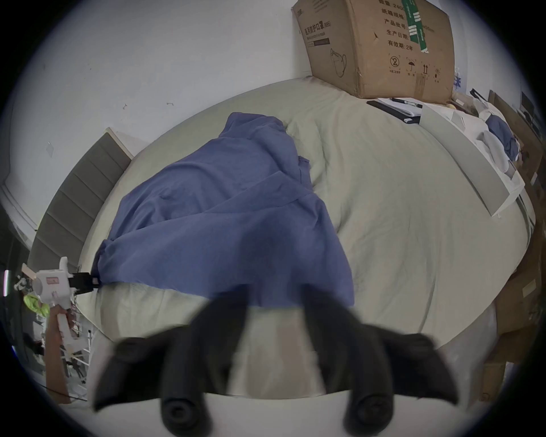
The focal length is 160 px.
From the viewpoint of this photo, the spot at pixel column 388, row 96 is 13.8 inches away.
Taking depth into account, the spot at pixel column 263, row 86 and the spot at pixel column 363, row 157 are 34.6 inches apart.
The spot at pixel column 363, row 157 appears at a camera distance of 9.0 inches.
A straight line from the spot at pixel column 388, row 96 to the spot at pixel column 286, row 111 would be 14.7 inches long.
